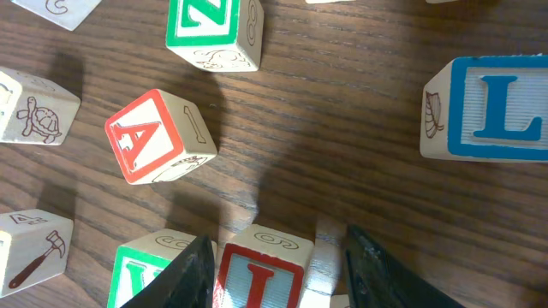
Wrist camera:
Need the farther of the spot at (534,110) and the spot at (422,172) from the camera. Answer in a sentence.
In this photo, of the spot at (534,110) and the spot at (422,172), the more distant one is the spot at (422,172).
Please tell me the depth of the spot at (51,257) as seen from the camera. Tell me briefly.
The camera depth at the spot at (51,257) is 0.143 metres.
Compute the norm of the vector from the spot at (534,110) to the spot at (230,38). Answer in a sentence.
The real-world distance between the spot at (534,110) and the spot at (230,38) is approximately 0.097 metres.
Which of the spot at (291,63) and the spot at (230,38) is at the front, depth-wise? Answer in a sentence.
Looking at the spot at (291,63) and the spot at (230,38), what sits nearer the lens is the spot at (230,38).
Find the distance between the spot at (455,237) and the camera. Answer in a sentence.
Relative to the camera, the spot at (455,237) sits at a depth of 0.107 metres.
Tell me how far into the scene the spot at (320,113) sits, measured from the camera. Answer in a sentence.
In this image, the depth of the spot at (320,113) is roughly 0.122 metres.
